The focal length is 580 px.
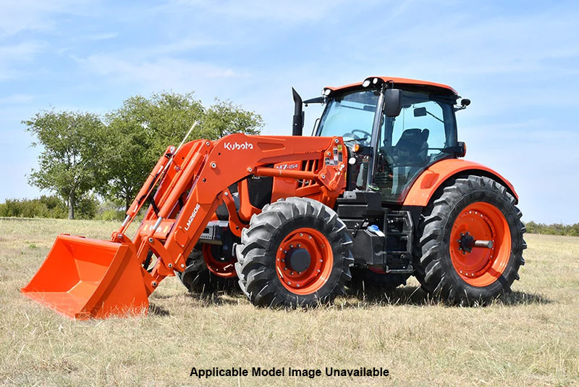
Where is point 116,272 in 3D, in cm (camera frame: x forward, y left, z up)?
(589, 174, -79)

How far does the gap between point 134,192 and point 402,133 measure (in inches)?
1507

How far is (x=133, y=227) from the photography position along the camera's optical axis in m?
26.9

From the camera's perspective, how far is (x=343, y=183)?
25.5 ft

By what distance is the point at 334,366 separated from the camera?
4547mm

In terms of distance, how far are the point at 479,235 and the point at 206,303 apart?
3.98 metres

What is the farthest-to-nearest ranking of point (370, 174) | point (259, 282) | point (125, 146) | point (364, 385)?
point (125, 146) → point (370, 174) → point (259, 282) → point (364, 385)

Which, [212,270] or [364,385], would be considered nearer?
[364,385]

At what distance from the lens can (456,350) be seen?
16.5 ft

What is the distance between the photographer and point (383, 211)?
24.9 feet

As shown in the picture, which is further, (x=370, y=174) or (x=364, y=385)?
(x=370, y=174)

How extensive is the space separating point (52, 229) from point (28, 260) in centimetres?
1129

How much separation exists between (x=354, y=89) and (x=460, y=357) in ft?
14.9

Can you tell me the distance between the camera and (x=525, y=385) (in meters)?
4.23

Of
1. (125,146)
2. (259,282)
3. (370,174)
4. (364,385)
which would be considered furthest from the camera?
(125,146)

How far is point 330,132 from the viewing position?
8500 millimetres

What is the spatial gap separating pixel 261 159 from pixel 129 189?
38.2 m

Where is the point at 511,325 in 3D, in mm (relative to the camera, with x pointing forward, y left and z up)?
(6391, -2426, -1436)

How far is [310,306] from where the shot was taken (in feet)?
22.0

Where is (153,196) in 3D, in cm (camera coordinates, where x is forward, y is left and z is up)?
(727, 169, -4)

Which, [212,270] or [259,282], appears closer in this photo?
[259,282]

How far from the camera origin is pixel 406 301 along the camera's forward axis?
810 centimetres

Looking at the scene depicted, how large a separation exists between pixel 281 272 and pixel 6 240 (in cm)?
1176
